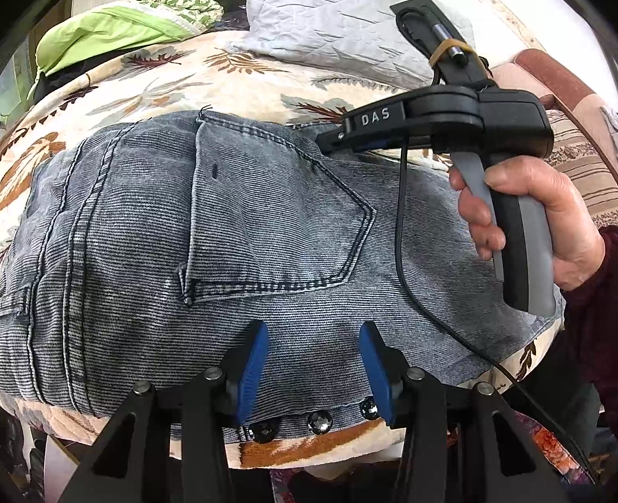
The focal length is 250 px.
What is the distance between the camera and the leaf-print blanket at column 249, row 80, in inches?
10.7 in
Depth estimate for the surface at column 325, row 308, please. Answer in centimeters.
12.9 cm
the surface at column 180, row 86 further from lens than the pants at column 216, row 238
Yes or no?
yes
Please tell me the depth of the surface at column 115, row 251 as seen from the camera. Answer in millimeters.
81 mm
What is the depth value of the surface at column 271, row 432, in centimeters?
9.6 cm
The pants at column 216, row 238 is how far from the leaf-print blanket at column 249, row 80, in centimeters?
28.6 cm
